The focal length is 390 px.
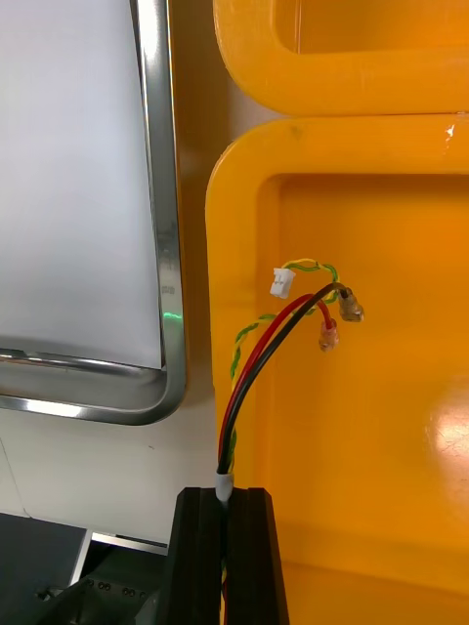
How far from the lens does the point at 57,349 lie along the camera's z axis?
0.794 feet

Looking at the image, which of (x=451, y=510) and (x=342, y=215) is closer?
(x=342, y=215)

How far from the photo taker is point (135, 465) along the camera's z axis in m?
0.276

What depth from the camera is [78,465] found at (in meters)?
0.288

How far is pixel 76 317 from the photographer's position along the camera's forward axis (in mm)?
229

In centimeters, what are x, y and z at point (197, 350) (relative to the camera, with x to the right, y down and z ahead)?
(-1.6, 2.2, 22.6)

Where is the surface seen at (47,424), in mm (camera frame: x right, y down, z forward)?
(-129, 81, 276)

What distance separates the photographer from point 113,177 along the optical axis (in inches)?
7.54

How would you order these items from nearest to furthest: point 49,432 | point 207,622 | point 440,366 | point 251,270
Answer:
point 207,622 < point 251,270 < point 440,366 < point 49,432

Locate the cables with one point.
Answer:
(282,321)

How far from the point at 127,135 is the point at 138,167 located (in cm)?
1.5

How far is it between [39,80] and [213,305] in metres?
0.141

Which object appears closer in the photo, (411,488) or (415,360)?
(415,360)

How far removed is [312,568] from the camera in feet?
0.901

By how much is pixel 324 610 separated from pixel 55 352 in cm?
24.9

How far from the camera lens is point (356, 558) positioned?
0.865 feet

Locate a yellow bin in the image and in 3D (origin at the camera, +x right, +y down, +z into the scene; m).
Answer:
[392,470], at (0.099, 0.095, 0.229)

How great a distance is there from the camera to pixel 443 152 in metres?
0.104

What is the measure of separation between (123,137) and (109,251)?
0.191 feet
